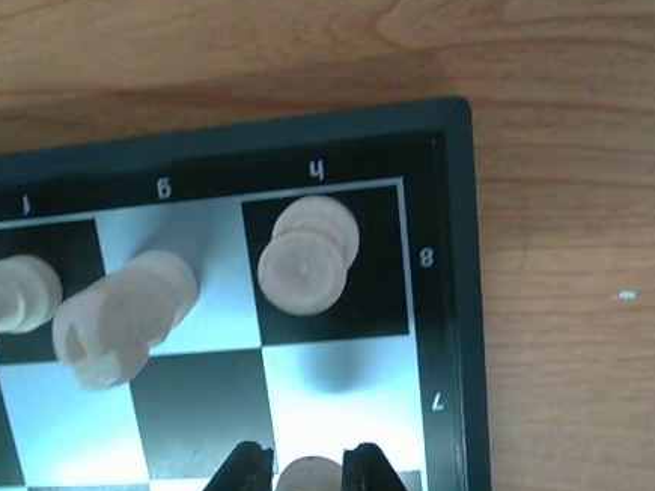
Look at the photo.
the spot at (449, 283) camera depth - 12 cm.
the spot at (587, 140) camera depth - 13 cm.
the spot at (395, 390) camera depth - 13 cm.
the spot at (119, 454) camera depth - 13 cm.
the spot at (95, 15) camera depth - 13 cm.
